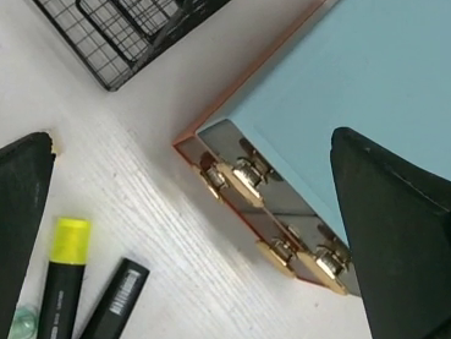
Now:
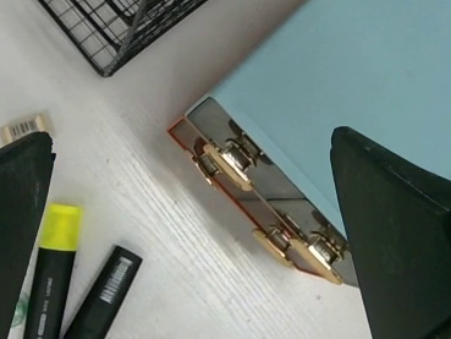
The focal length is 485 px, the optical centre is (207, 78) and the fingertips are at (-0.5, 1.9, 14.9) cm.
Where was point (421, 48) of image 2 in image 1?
[419, 69]
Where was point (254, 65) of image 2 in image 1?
[268, 87]
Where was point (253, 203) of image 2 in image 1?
[258, 216]
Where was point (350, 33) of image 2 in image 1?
[354, 56]
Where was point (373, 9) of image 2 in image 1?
[375, 32]
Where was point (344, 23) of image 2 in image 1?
[349, 46]
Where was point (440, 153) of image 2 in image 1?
[439, 168]
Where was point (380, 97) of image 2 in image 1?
[383, 115]
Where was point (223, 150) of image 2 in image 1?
[235, 168]
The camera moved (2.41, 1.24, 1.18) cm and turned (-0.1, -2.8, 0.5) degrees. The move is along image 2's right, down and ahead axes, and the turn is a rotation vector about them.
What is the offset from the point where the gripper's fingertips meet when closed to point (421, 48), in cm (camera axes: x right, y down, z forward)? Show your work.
Same point in image 1: (419, 69)
Lens distortion: small
Corrected for the turn = (419, 69) rotated by (0.1, 2.8, -0.5) degrees = (448, 66)
Disparity in x = 448 − 421 = 27 px
Pixels from centre = 448 − 207 = 241 px
Depth = (focal length × move right − pixels from centre × move ahead) / disparity = (485 × 2.41 − 241 × 1.18) / 27 = (1168.85 − 284.38) / 27 = 884.47 / 27 = 32.8 cm
Right of the camera = (x − centre x) × depth / focal length = (421 − 207) × 32.8 / 485 = 14.5 cm
Down from the camera = (y − centre y) × depth / focal length = (48 − 78) × 32.8 / 485 = -2.0 cm
From the fingertips = (right, down, depth) − fingertips = (14.5, -2.0, 32.8) − (-0.5, 1.9, 14.9) = (15.0, -3.9, 17.9) cm
Would closing now pinch that exact spot? no
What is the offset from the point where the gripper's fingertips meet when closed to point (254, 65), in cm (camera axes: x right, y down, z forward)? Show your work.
Same point in image 1: (268, 87)
Lens distortion: small
Corrected for the turn = (268, 87) rotated by (0.1, 2.8, -0.5) degrees = (292, 86)
Disparity in x = 292 − 254 = 38 px
Pixels from centre = 292 − 207 = 85 px
Depth = (focal length × move right − pixels from centre × move ahead) / disparity = (485 × 2.41 − 85 × 1.18) / 38 = (1168.85 − 100.3) / 38 = 1068.55 / 38 = 28.1 cm
Right of the camera = (x − centre x) × depth / focal length = (254 − 207) × 28.1 / 485 = 2.7 cm
Down from the camera = (y − centre y) × depth / focal length = (65 − 78) × 28.1 / 485 = -0.8 cm
From the fingertips = (right, down, depth) − fingertips = (2.7, -0.8, 28.1) − (-0.5, 1.9, 14.9) = (3.2, -2.7, 13.2) cm
Would closing now pinch that exact spot? no
